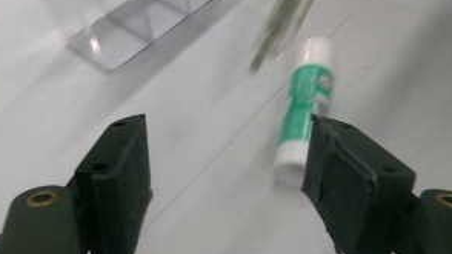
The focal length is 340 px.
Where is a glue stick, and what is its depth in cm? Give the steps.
Location: (311, 85)
Endpoints: (290, 108), (323, 115)
Span in pixels = √((323 - 290)² + (115 - 108)²) = 34 px
Physical span ≈ 1.8 cm
Depth = focal length × physical span / span in pixels = 340 × 1.8 / 34 = 18.0 cm
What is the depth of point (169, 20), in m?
0.26
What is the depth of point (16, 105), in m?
0.23
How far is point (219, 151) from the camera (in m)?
0.20
